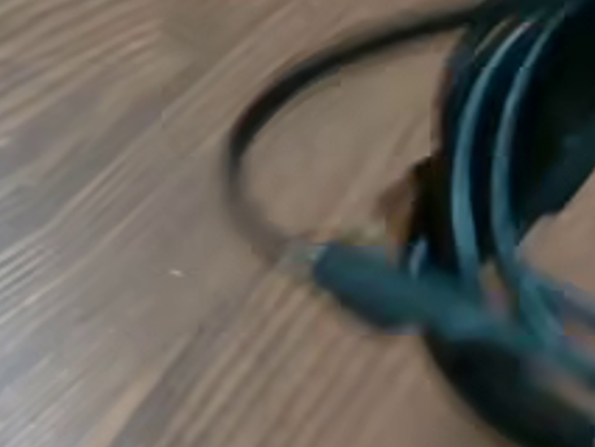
1. I want to know how far the spot at <196, 370> is from the spot at <180, 414>.
[A] 0.4 cm [B] 0.9 cm [C] 4.0 cm [D] 1.9 cm
[D]
2. What distance is the spot at <54, 107> from the camera at?
[A] 19.6 cm [B] 74.6 cm [C] 38.2 cm [D] 10.0 cm
[C]
3. Range to the spot at <9, 345>?
[A] 34.2 cm [B] 51.4 cm
[A]
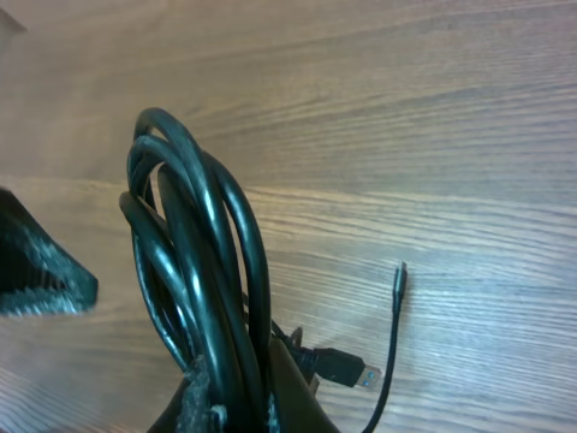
4. I want to know how far the spot at <149, 366> is from the spot at <116, 87>.
[A] 33.1 cm [B] 46.6 cm
[B]
5. What distance is the spot at <503, 203> from the camera at?
[A] 52.1 cm [B] 35.5 cm [C] 24.2 cm [D] 16.5 cm
[B]
6. Range to the spot at <116, 87>?
[A] 119.4 cm [B] 18.4 cm [C] 34.4 cm [D] 64.1 cm
[D]
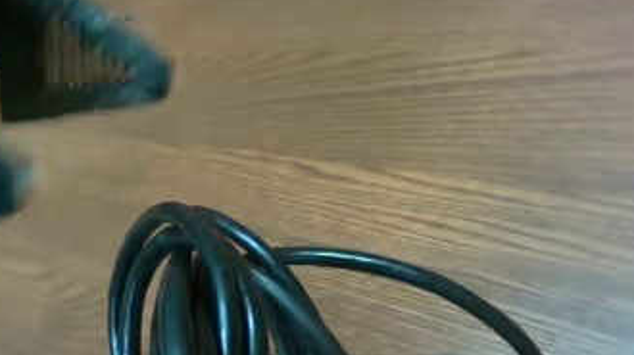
7. I want to know how far the spot at <627, 300> is from the spot at <438, 52>.
[A] 12.8 cm [B] 25.6 cm
[B]
8. What distance is the spot at <152, 64> from the camera at?
[A] 14.5 cm [B] 21.4 cm
[B]
9. Range to the spot at <364, 238>?
[A] 84.2 cm [B] 46.3 cm [C] 153.2 cm [D] 278.8 cm
[B]
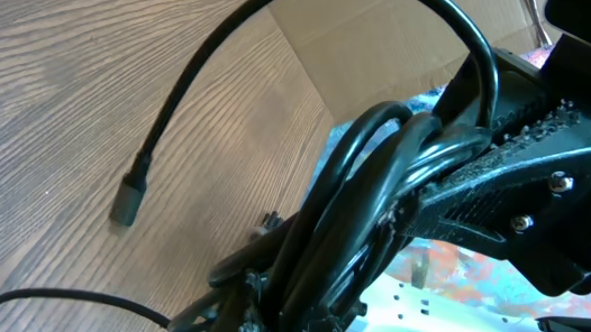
10. I want to know how far the spot at <236, 309> is from the spot at <527, 109>.
[A] 7.3 cm [B] 12.9 cm [C] 22.8 cm
[B]
11. What distance is the spot at <365, 74> from the camera at?
[A] 39.9 cm [B] 81.4 cm [C] 19.5 cm [D] 9.6 cm
[B]
12. Range to the spot at <236, 309>?
[A] 7.2 cm [B] 4.3 cm [C] 1.5 cm [D] 2.5 cm
[A]
